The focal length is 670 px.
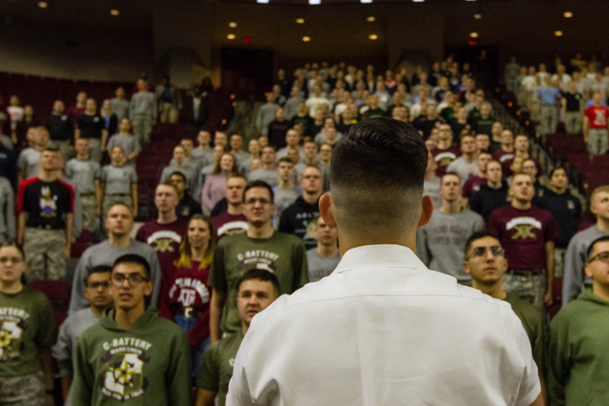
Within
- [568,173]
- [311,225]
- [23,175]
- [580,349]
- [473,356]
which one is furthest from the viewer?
[568,173]

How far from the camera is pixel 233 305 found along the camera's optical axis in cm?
377

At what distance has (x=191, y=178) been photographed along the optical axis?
8.18 meters

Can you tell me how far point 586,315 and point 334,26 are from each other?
16.2 metres

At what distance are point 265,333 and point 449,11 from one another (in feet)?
57.6

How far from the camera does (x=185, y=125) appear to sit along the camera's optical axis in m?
13.4

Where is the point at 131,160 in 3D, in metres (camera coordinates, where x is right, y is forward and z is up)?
(-2.42, 9.80, 0.60)

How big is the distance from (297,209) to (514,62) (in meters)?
13.8

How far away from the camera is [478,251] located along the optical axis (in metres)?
3.54

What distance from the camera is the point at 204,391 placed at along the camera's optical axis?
3.33m

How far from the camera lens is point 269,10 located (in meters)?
17.5

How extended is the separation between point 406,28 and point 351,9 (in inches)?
61.7

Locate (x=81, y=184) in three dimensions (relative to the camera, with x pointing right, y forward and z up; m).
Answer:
(-2.55, 8.01, 0.20)

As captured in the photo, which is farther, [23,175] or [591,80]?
[591,80]

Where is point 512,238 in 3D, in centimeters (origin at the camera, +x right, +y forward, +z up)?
(158, 496, -27)

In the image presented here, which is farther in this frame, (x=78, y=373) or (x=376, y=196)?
(x=78, y=373)

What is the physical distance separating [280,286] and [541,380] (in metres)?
1.54

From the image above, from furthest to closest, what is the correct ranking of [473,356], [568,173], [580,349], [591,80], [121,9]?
[121,9] > [591,80] > [568,173] > [580,349] > [473,356]

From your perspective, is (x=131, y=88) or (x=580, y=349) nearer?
(x=580, y=349)

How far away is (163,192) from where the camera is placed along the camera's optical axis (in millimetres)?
5298

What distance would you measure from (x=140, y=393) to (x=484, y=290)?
5.95ft

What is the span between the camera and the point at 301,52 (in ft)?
69.6

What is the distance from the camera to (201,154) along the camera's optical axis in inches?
343
